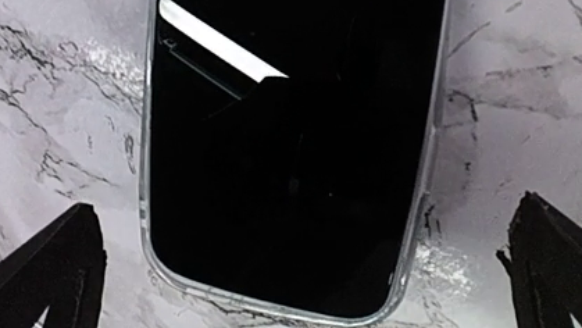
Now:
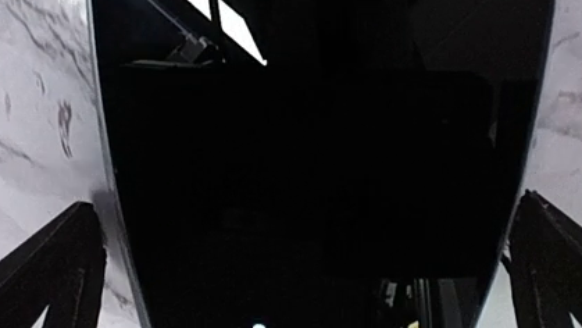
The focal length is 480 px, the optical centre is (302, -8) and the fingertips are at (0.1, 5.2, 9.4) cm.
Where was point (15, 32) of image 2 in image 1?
[91, 90]
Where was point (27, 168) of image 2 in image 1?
[106, 189]
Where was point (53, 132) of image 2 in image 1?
[122, 157]
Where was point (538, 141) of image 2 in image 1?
[477, 116]
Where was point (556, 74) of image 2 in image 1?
[478, 58]
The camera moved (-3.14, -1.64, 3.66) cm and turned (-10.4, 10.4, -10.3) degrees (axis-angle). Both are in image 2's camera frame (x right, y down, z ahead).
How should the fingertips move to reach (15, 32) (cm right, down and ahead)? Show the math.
Same point in image 1: (91, 90)
Lens distortion: large, but it has little effect on this depth
Without the rotation = (91, 90) rotated by (10.4, -10.4, 10.3) degrees = (-27, -44)
Parallax in y = -44 - 32 = -76 px
Pixels from centre = -44 - (-8) = -36 px
Depth = (focal length · move down - pixels from centre · move ahead) / parallax = (480 · (-1.64) - (-36) · 3.66) / (-76) = (-787.2 - (-131.76)) / (-76) = -655.44 / (-76) = 8.6 cm
Right of the camera ≈ -5.9 cm
Down from the camera ≈ 0.8 cm
From the fingertips = (right, down, depth) - fingertips = (-5.9, 0.8, 8.6) - (0.1, 5.2, 9.4) = (-6.0, -4.4, -0.8) cm
Would closing now pinch that exact spot? no
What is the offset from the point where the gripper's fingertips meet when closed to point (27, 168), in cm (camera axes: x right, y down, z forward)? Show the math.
Same point in image 1: (106, 189)
Lens distortion: large, but it has little effect on this depth
Without the rotation = (106, 189) rotated by (10.4, -10.4, 10.3) degrees = (-18, 61)
Parallax in y = 61 - 168 = -107 px
Pixels from centre = 61 - (-8) = 69 px
Depth = (focal length · move down - pixels from centre · move ahead) / parallax = (480 · (-1.64) - 69 · 3.66) / (-107) = (-787.2 - 252.54) / (-107) = -1039.74 / (-107) = 9.7 cm
Right of the camera ≈ -6.6 cm
Down from the camera ≈ 4.2 cm
From the fingertips = (right, down, depth) - fingertips = (-6.6, 4.2, 9.7) - (0.1, 5.2, 9.4) = (-6.7, -1.0, 0.3) cm
Would closing now pinch that exact spot? no
